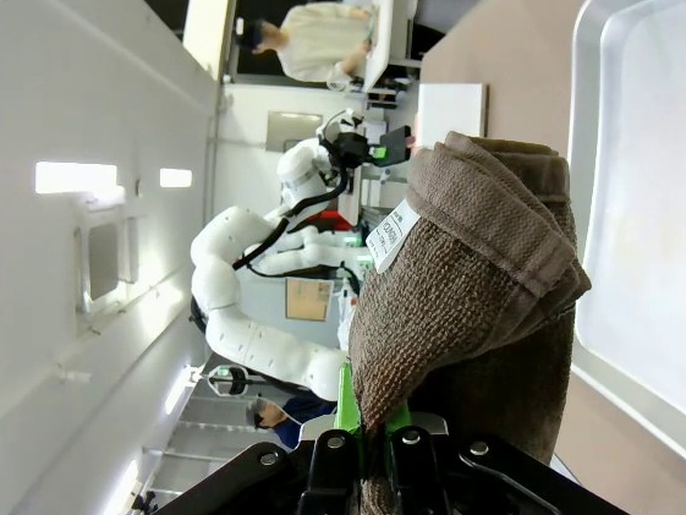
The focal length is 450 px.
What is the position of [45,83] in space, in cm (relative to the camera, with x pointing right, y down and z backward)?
(-193.5, -113.3, -229.4)

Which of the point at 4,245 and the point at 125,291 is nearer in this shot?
the point at 4,245

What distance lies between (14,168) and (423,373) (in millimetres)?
2868

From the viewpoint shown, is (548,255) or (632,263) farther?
(632,263)

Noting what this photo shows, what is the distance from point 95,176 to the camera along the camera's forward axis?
3.050 metres

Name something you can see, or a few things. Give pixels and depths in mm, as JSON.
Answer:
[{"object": "cloth", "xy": [478, 272], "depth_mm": 112}]

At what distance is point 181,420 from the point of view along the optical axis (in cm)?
472.0

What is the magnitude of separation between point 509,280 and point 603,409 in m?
0.405

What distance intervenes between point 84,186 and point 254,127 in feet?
9.381

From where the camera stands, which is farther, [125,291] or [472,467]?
[125,291]

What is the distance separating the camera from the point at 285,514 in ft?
0.308

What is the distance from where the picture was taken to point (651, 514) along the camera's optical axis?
278mm

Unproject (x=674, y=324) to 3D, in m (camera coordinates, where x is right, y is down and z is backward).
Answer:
(0.269, 0.054, -0.289)

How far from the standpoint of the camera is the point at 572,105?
14.73 inches

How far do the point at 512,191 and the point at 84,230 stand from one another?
3.444 metres

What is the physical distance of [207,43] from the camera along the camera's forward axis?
4.794 m

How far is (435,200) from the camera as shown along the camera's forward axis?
0.384ft

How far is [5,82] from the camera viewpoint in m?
1.903
